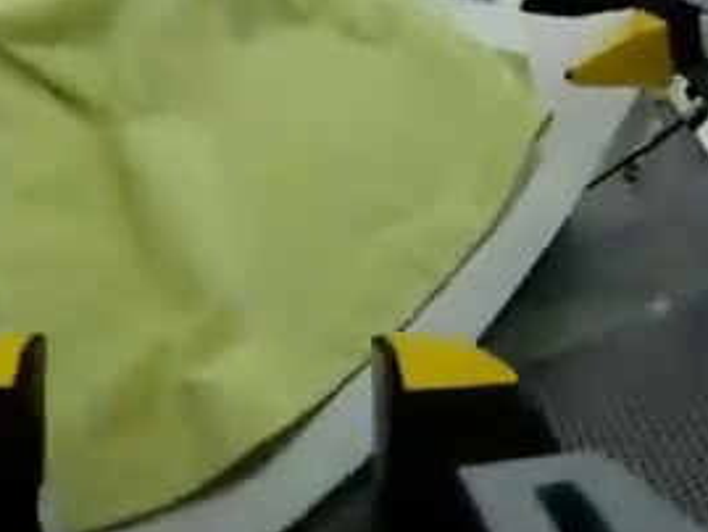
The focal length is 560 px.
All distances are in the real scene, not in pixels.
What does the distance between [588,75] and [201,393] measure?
0.651ft

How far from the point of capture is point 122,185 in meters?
0.187

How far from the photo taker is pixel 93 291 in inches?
6.66

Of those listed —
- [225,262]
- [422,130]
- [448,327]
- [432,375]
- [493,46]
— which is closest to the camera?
[432,375]

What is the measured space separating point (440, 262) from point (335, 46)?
121 millimetres

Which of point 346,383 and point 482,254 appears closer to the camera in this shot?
point 346,383

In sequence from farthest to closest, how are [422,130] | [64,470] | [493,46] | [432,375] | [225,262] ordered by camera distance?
1. [493,46]
2. [422,130]
3. [225,262]
4. [64,470]
5. [432,375]

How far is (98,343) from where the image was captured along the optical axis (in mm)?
164

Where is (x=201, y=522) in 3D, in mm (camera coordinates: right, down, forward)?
(-41, 84, 159)

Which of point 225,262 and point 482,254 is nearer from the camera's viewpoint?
point 225,262

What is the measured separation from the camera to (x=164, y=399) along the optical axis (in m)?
0.168

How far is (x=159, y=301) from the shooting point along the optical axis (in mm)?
178

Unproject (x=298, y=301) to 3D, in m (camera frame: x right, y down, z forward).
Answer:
(-0.019, 0.013, 0.201)

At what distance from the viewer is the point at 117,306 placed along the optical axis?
0.562 feet

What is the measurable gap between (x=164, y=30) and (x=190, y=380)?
14.0cm

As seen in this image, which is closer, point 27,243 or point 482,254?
point 27,243

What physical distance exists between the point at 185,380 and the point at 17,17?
15.8 cm

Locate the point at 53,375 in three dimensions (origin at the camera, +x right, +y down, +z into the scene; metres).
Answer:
(-0.089, 0.039, 0.154)

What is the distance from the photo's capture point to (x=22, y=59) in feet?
0.594

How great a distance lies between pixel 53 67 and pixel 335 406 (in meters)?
0.171

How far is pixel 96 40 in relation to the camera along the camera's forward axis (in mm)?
194

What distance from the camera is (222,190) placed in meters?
0.205

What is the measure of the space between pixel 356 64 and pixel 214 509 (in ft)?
0.692
